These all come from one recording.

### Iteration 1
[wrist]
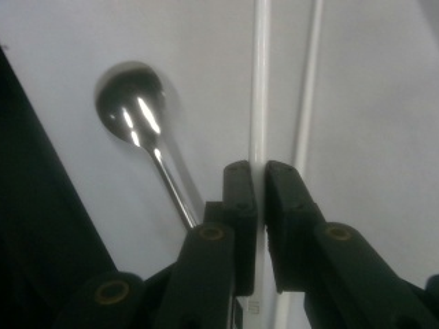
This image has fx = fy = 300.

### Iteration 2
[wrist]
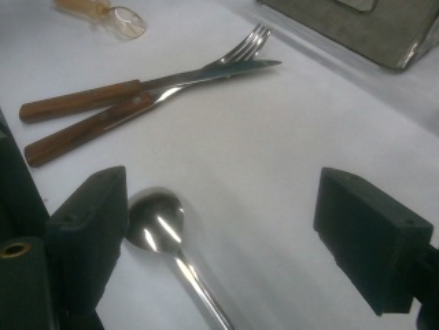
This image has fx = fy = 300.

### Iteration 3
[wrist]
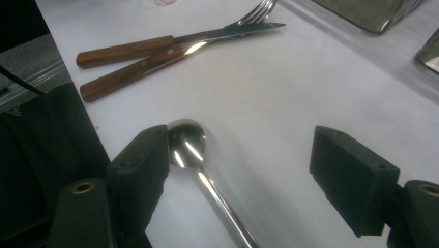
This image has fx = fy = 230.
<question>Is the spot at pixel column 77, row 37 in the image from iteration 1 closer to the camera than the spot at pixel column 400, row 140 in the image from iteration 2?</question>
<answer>yes</answer>
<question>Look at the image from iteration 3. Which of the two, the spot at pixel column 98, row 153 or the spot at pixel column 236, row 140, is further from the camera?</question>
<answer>the spot at pixel column 98, row 153</answer>
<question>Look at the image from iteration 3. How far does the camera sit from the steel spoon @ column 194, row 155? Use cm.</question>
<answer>15.6 cm</answer>
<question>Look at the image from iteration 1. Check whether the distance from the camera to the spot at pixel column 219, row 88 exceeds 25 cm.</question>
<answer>no</answer>
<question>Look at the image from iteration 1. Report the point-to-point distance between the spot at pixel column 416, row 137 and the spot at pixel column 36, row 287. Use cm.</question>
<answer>24.8 cm</answer>
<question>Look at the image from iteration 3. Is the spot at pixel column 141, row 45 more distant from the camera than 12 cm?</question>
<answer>yes</answer>
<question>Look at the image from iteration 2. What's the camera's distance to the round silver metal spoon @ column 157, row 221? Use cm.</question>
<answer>16.2 cm</answer>
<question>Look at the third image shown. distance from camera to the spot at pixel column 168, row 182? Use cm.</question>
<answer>15.8 cm</answer>
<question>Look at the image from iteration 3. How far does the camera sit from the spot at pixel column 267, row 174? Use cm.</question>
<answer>15.4 cm</answer>
